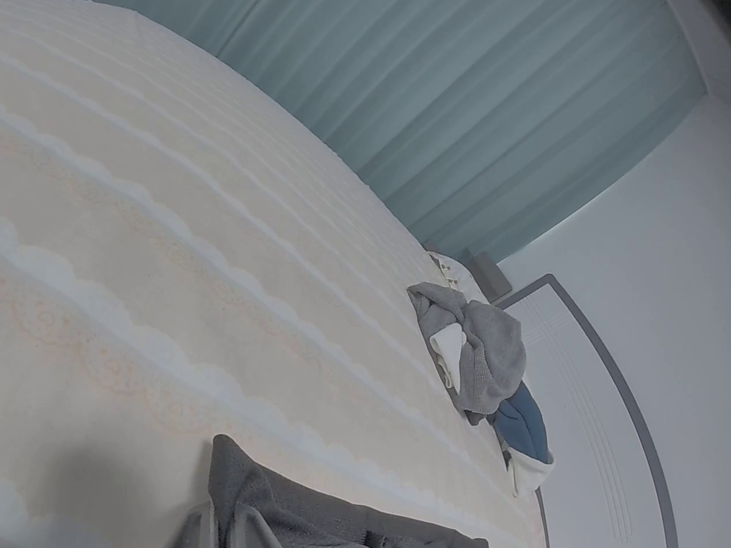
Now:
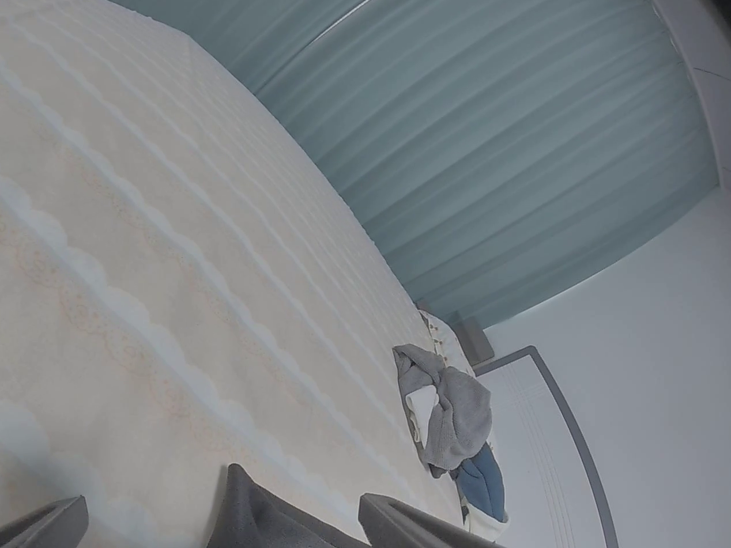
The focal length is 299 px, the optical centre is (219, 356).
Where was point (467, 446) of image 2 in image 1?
[504, 385]
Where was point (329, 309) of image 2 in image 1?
[327, 249]
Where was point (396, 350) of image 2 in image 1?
[411, 290]
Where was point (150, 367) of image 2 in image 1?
[79, 334]
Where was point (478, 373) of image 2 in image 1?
[500, 307]
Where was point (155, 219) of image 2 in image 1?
[87, 167]
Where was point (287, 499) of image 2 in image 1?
[300, 482]
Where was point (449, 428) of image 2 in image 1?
[482, 367]
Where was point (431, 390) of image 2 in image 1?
[456, 328]
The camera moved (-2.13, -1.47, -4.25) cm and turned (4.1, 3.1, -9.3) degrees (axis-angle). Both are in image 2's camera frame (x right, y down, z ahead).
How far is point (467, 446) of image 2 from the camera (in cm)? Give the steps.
In image 1: (504, 385)
Lens distortion: too large to triangulate
Depth by eye ≈ 36.5 cm
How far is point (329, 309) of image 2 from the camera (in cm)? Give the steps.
In image 1: (327, 249)
Lens distortion: too large to triangulate
Depth by eye ≈ 34.5 cm
